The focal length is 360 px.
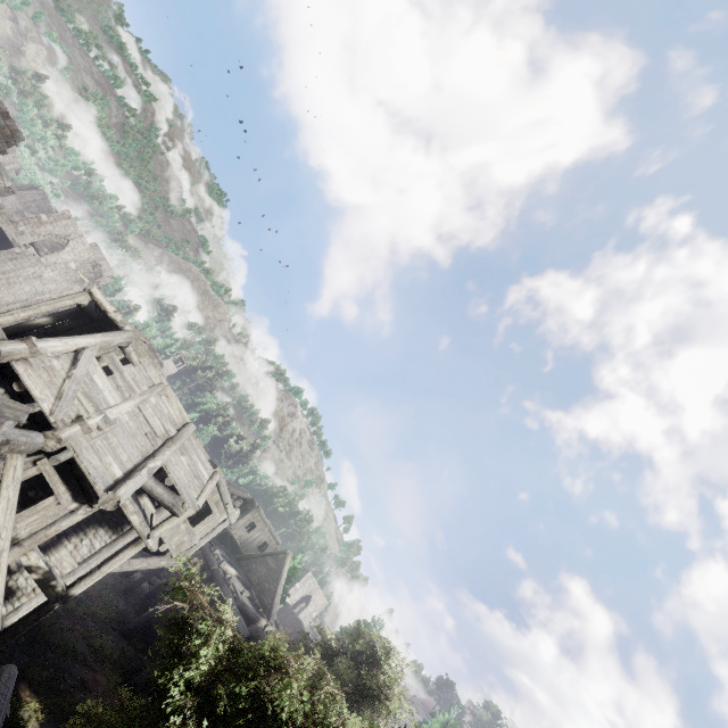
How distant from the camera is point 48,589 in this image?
11.5 meters

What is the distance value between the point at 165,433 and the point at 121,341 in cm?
404

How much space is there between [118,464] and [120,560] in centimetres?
412

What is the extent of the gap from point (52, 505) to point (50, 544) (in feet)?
17.1

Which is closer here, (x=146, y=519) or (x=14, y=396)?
(x=14, y=396)

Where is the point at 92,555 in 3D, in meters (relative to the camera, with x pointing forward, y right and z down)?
(13.93, -10.38, 7.33)

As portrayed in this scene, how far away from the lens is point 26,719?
38.5 ft

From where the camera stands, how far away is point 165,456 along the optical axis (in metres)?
12.9

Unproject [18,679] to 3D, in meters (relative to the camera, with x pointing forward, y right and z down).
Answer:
(12.58, -11.93, 10.91)

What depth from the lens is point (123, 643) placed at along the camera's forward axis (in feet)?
60.0

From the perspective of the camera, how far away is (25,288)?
36.9m

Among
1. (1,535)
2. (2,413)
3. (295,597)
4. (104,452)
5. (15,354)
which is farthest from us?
(295,597)

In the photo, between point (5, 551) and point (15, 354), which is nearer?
point (5, 551)

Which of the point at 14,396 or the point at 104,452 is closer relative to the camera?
the point at 14,396

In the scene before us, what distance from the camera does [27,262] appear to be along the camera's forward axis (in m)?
35.6

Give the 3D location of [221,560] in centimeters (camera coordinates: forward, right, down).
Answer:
(2311, -906, 1246)

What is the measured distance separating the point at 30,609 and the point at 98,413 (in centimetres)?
823

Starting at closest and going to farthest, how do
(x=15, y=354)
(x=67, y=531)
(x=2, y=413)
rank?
(x=2, y=413) → (x=15, y=354) → (x=67, y=531)

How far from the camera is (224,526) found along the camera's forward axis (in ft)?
54.3

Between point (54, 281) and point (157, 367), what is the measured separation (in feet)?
111

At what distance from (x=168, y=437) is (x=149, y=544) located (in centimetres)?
374

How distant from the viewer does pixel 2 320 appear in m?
13.2

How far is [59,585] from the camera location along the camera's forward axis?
38.3 ft
